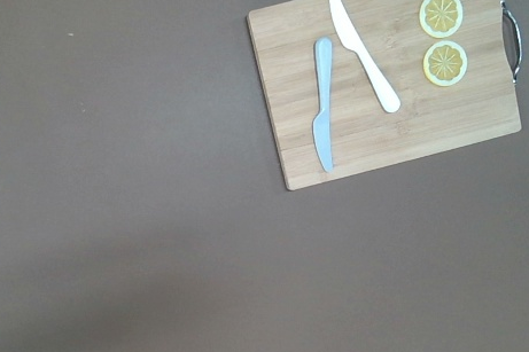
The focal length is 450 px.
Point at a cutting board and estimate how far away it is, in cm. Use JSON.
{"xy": [436, 119], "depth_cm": 59.8}
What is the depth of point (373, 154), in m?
0.60
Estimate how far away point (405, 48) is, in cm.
58.5
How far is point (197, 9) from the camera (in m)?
0.58
